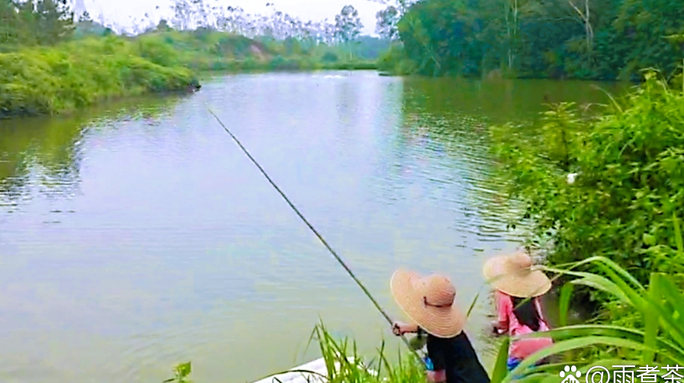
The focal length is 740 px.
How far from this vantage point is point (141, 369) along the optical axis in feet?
12.1

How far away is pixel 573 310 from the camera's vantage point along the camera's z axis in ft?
12.7

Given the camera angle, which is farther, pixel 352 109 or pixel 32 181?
pixel 352 109

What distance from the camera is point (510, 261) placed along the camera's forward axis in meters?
2.08

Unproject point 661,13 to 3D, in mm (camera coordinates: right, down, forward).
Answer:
(5667, -3159, 13056)

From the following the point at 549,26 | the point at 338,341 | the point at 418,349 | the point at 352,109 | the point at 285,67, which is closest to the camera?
the point at 418,349

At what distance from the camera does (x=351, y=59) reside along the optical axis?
151ft

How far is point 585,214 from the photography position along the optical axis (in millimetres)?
3401

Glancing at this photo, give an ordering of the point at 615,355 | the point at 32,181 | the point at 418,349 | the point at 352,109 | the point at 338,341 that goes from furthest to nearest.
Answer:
the point at 352,109, the point at 32,181, the point at 338,341, the point at 418,349, the point at 615,355

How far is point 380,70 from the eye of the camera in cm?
3665

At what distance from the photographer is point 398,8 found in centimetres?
3324

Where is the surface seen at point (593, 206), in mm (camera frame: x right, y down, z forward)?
(1142, 67, 3355)

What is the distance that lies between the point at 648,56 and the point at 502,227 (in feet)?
31.6

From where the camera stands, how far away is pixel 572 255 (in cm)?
371

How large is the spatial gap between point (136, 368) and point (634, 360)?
301 centimetres

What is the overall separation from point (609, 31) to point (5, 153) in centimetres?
1460

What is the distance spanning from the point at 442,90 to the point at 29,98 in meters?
11.4

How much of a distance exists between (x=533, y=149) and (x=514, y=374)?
3.40 meters

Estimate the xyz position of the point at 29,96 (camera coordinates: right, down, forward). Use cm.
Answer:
(-688, -209, 1615)

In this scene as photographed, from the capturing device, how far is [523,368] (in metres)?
1.00

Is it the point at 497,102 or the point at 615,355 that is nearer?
the point at 615,355

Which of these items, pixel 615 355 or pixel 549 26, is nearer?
pixel 615 355

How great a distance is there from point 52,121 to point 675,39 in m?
13.7
